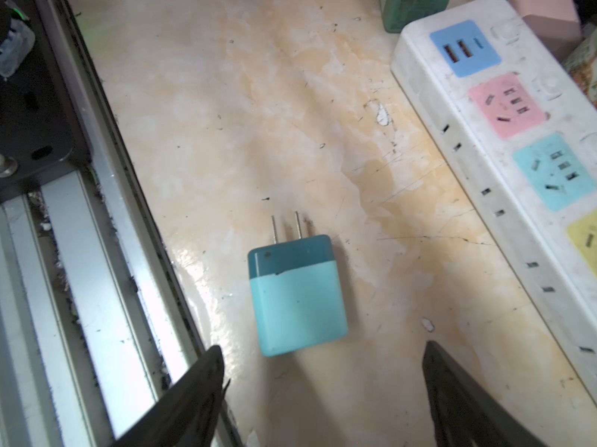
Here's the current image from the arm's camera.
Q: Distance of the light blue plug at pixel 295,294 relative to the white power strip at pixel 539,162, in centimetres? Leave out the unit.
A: 14.2
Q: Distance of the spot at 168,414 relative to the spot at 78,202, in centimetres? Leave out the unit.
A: 14.0
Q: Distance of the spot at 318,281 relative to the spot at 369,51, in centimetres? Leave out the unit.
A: 16.4
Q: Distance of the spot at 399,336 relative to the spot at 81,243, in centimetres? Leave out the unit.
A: 18.1
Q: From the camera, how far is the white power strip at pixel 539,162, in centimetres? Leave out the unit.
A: 12.0
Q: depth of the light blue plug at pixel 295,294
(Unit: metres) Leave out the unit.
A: 0.118
